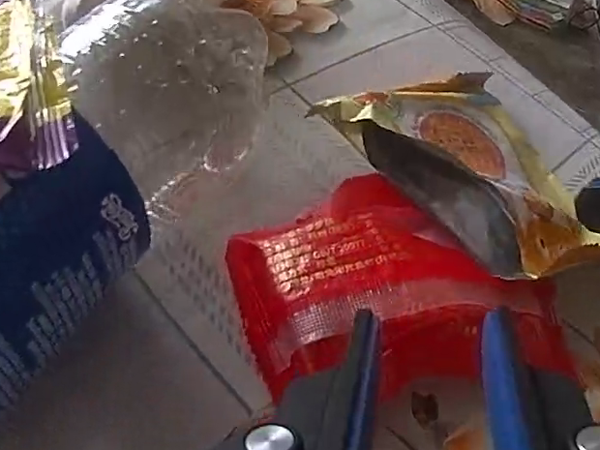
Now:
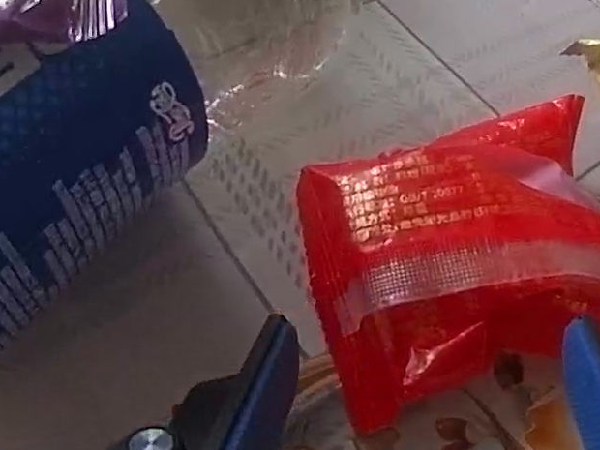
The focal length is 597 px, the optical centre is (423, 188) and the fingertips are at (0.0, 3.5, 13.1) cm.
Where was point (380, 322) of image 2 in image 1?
[306, 357]
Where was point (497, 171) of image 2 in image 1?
[393, 225]
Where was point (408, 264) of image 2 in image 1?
[325, 307]
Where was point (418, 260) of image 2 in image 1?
[333, 303]
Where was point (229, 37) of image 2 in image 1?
[160, 134]
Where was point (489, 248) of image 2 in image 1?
[390, 288]
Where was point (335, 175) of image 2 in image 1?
[258, 240]
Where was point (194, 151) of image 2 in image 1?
[140, 246]
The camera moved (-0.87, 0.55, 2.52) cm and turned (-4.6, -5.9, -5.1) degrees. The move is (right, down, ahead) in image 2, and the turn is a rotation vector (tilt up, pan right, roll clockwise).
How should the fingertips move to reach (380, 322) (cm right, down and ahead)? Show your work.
Same point in image 1: (306, 357)
Lens distortion: too large to triangulate
Depth by eye ≈ 12.5 cm
Right of the camera = (x - centre x) × depth / focal length = (380 - 423) × 12.5 / 597 = -0.9 cm
Down from the camera = (y - centre y) × depth / focal length = (322 - 188) × 12.5 / 597 = 2.8 cm
From the fingertips = (right, down, depth) - fingertips = (-0.9, 2.8, 12.5) - (0.0, 3.5, 13.1) = (-0.9, -0.7, -0.6) cm
Between the fingers? yes
